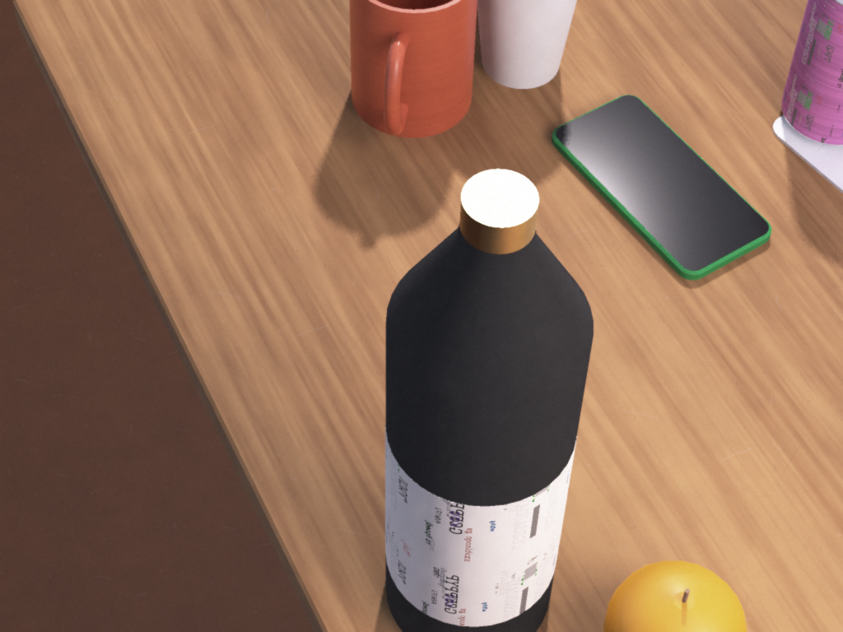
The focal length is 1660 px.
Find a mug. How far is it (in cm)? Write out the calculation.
Location: (412, 63)
Edge pixels: (351, 69), (472, 69)
Size in the image = 472 − 351 = 121 px
Actual size ≈ 7.8 cm
Depth = focal length × actual size ÷ size in the image = 1660 × 7.8 ÷ 121 = 107.0 cm
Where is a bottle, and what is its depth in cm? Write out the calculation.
Location: (482, 418)
Edge pixels: (386, 400), (582, 401)
Size in the image = √((582 − 386)² + (401 − 400)²) = 196 px
Actual size ≈ 8.5 cm
Depth = focal length × actual size ÷ size in the image = 1660 × 8.5 ÷ 196 = 72.0 cm
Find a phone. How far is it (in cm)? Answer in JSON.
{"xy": [661, 187], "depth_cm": 105.3}
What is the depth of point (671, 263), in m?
1.020
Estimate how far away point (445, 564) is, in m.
0.784
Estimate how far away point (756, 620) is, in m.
0.877
